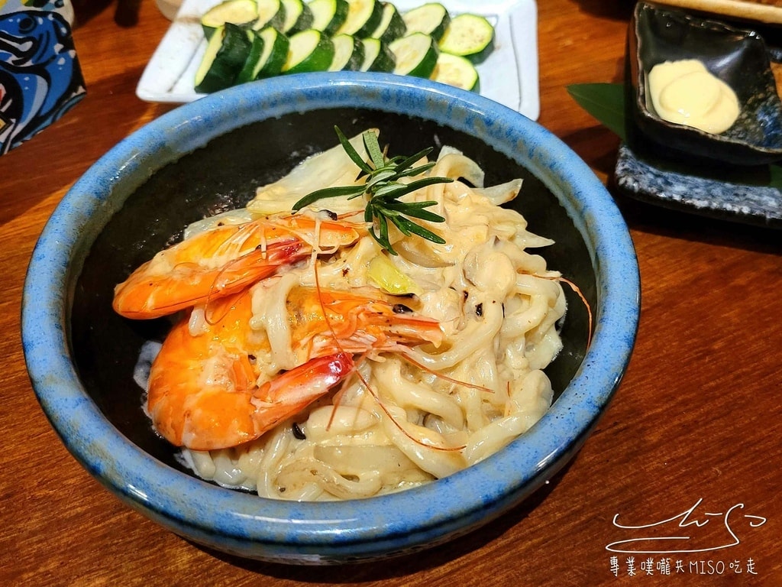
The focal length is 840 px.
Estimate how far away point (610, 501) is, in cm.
28.3
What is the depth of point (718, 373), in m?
0.318
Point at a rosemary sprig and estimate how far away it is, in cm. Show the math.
Location: (386, 191)
Endpoints: (334, 128), (444, 221)
Span in pixels = √((444 − 334)² + (221 − 128)²) = 144 px
Physical span ≈ 4.8 cm
Depth = focal length × physical span / span in pixels = 840 × 4.8 / 144 = 28.0 cm
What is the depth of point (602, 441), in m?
0.299
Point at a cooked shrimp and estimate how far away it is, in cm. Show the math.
Location: (229, 355)
Endpoints: (147, 407), (431, 320)
Span in pixels = √((431 − 147)² + (407 − 320)²) = 297 px
Physical span ≈ 9.3 cm
Depth = focal length × physical span / span in pixels = 840 × 9.3 / 297 = 26.3 cm
